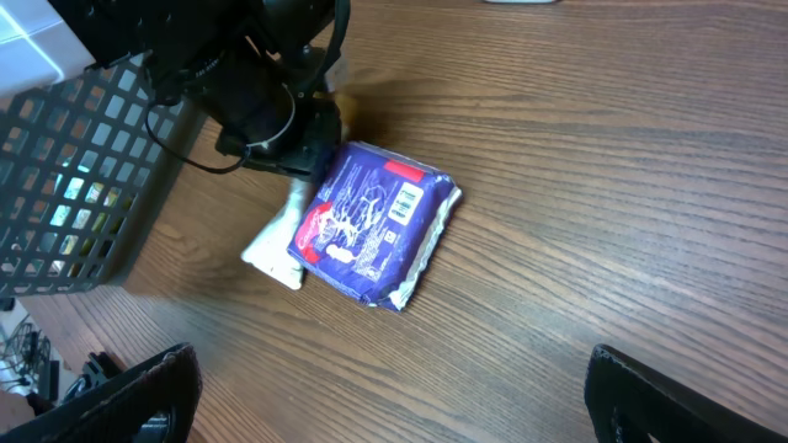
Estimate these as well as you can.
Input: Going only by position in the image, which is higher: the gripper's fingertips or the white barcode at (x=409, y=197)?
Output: The white barcode at (x=409, y=197).
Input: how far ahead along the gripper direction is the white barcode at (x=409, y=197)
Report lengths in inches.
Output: 9.4
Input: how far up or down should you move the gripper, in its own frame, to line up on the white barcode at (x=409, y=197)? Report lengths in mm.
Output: 51 down
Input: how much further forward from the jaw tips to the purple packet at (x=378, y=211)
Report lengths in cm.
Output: 24.5
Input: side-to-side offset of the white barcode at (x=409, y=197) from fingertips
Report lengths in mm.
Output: 14 to the right
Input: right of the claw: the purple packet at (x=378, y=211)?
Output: No.
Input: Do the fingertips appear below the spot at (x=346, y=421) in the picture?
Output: No.
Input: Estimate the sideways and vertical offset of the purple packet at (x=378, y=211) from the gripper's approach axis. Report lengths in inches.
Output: 0.5 to the left / 2.6 down
